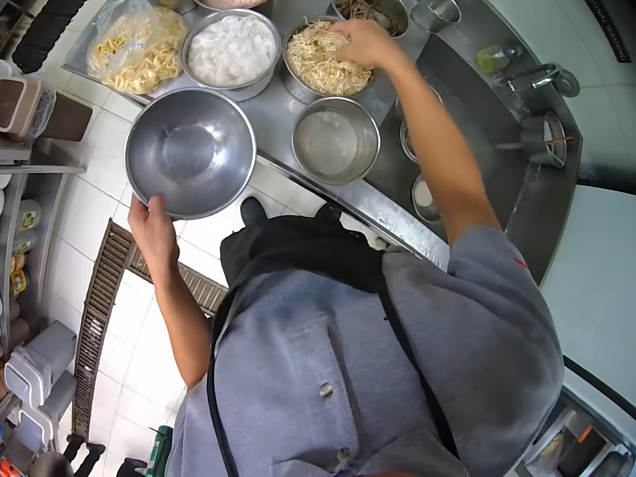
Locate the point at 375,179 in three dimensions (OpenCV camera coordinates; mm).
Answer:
(177, -181, 812)

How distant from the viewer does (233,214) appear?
127.3 cm

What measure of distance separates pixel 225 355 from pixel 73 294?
1.701 meters

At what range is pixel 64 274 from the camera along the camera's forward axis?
110.9 cm

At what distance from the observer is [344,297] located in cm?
26.0

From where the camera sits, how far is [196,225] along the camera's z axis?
1267 millimetres

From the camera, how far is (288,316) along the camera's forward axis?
257 mm

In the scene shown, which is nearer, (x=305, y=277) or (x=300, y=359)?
(x=300, y=359)

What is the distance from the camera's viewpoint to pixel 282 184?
1.385 m

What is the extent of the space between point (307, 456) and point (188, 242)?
1.304 meters

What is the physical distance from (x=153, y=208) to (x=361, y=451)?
1.187ft

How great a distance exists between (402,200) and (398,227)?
0.662 ft

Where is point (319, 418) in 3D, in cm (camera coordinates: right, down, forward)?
(0.4, 12.4, 15.9)

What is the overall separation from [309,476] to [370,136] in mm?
499

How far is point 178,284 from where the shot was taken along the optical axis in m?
0.352

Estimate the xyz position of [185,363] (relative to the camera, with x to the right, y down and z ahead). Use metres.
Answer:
(-0.203, 0.195, 0.355)

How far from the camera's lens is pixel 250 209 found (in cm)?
126.8

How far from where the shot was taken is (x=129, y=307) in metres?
1.266

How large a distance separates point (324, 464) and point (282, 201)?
126.2 cm
